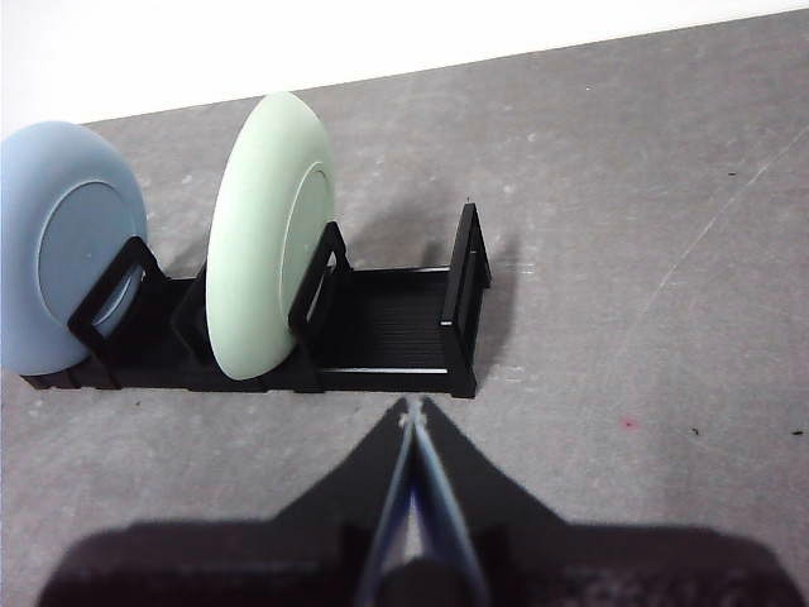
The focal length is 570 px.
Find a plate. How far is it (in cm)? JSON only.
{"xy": [273, 209], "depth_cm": 32.5}
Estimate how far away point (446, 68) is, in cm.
75.3
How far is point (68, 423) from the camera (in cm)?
47.6
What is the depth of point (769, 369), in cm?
35.4
